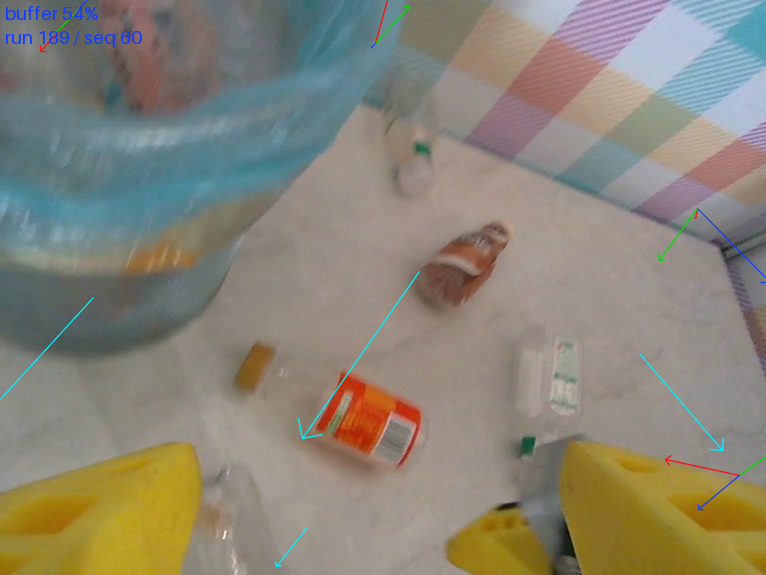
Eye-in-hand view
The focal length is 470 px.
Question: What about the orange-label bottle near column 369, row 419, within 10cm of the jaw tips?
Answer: no

